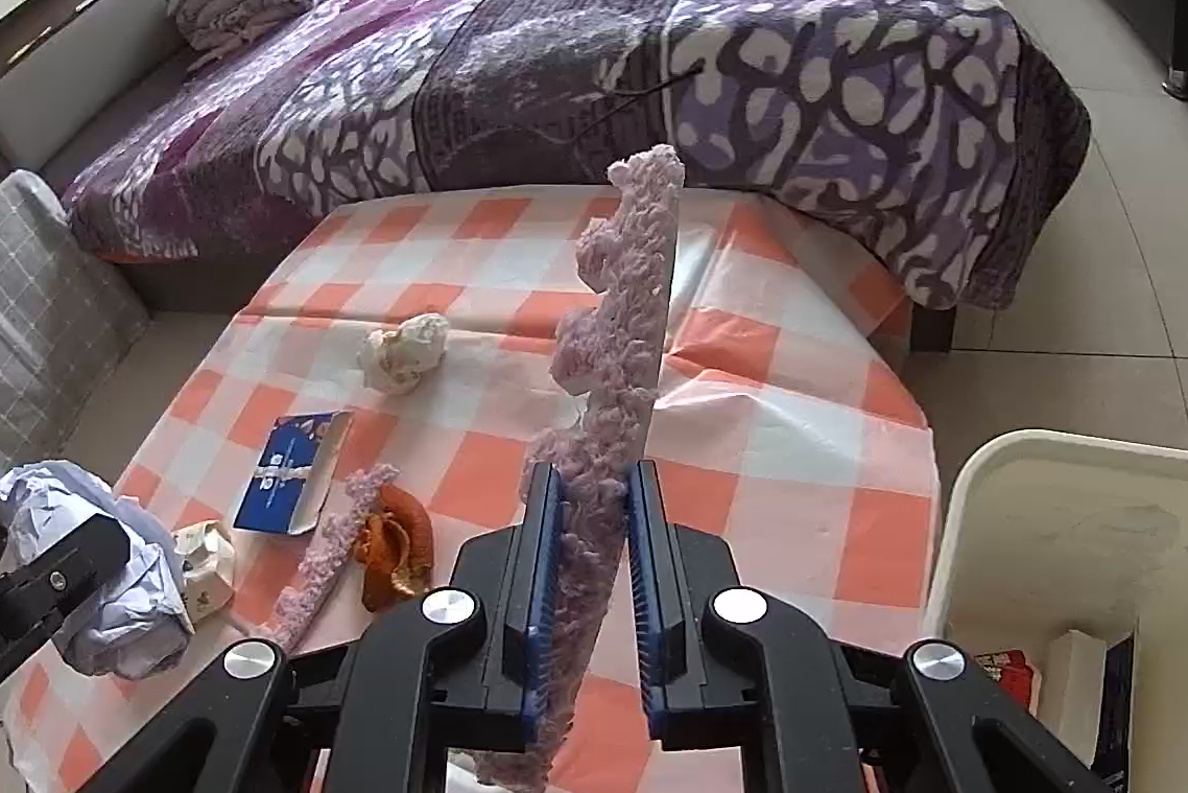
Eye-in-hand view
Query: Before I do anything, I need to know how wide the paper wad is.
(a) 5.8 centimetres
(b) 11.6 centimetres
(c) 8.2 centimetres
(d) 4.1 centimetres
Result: d
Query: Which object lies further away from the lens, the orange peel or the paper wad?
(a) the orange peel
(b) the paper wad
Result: b
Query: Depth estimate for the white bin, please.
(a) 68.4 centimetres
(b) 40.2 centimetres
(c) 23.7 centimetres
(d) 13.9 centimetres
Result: c
